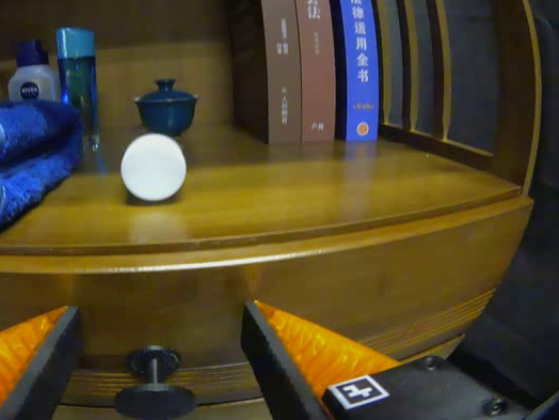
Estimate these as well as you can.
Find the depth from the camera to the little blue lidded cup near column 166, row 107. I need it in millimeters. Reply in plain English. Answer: Looking through the camera, the little blue lidded cup near column 166, row 107 is about 336 mm away.
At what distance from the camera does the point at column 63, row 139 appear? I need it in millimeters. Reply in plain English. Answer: Seen from the camera, the point at column 63, row 139 lies at a depth of 227 mm.
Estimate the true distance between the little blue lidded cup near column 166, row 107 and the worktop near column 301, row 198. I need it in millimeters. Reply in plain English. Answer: The distance separating the little blue lidded cup near column 166, row 107 and the worktop near column 301, row 198 is roughly 217 mm.
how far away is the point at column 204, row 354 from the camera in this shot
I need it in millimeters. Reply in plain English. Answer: The camera sees the point at column 204, row 354 at a depth of 158 mm.
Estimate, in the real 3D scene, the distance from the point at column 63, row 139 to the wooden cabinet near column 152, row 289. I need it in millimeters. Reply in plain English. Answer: The actual distance between the point at column 63, row 139 and the wooden cabinet near column 152, row 289 is close to 178 mm.
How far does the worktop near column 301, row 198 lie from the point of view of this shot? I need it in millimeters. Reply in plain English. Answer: From the viewpoint of this photo, the worktop near column 301, row 198 is 204 mm away.
